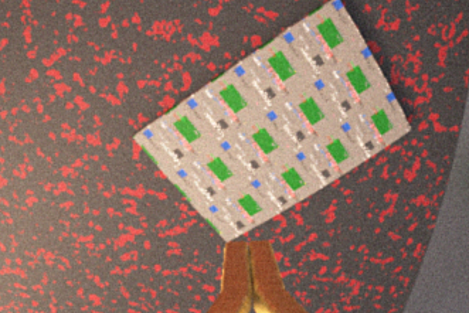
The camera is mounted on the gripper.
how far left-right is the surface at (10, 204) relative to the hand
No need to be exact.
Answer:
26 cm to the left.
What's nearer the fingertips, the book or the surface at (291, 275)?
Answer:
The book.
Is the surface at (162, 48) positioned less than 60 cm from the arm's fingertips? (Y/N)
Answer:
Y.
